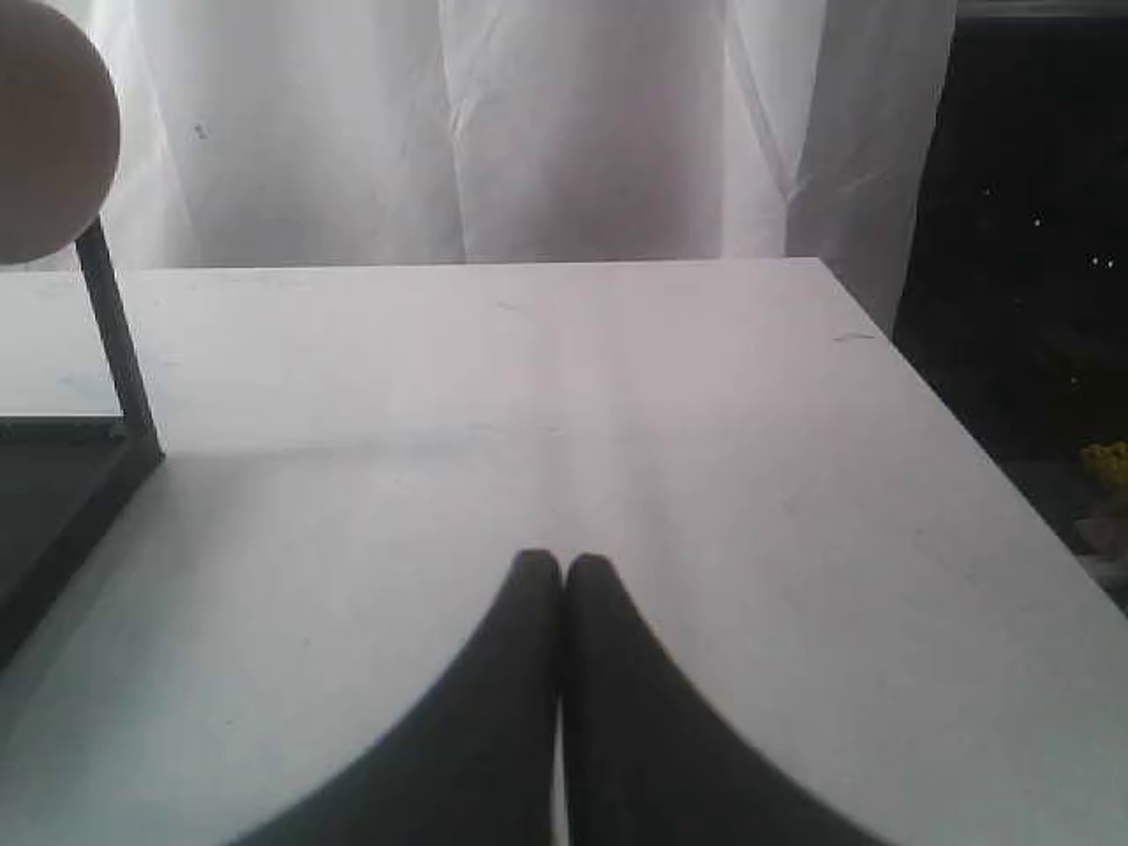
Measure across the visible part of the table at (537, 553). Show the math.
Physical size: about 46.3 cm
Edge pixels: (97, 553), (1065, 553)
Size in the image = 1065 - 97 = 968 px
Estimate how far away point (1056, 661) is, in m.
0.35
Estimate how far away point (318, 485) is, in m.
0.47
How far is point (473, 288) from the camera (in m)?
0.71
